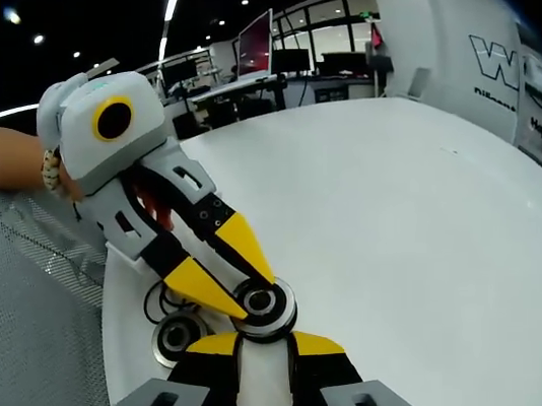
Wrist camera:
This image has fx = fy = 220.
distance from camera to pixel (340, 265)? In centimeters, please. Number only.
15.4
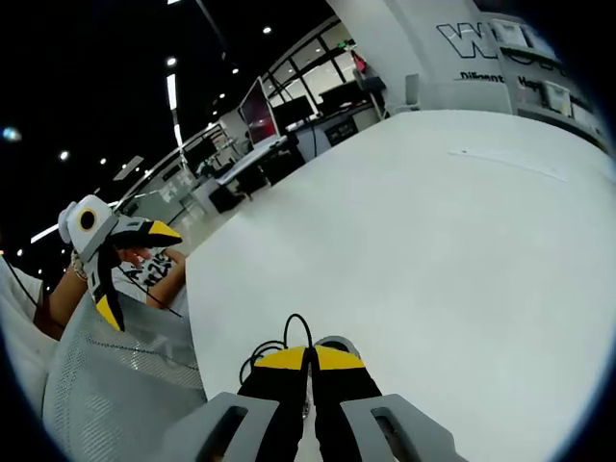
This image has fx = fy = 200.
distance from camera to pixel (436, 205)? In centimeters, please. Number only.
23.1
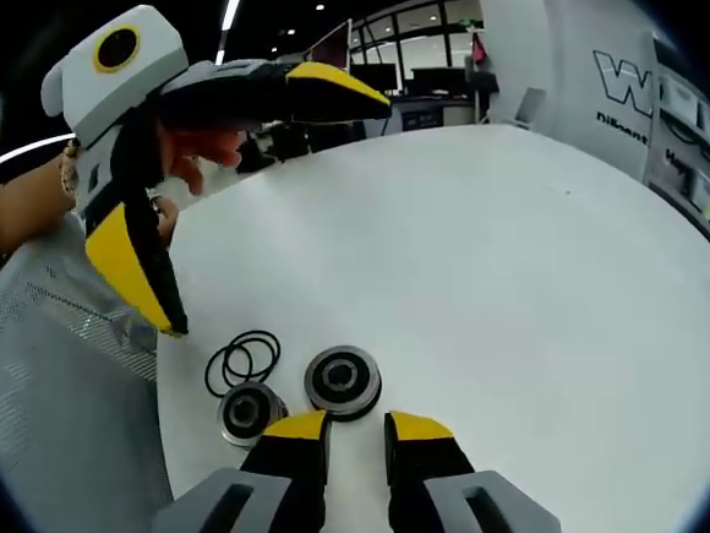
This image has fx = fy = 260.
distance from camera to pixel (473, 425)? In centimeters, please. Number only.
11.2
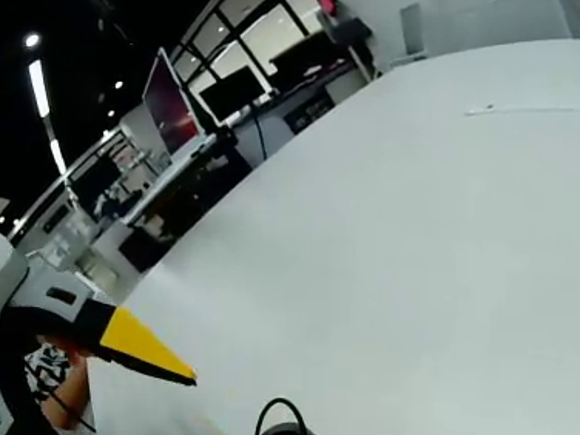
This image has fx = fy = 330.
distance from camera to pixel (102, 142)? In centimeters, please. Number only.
411.3
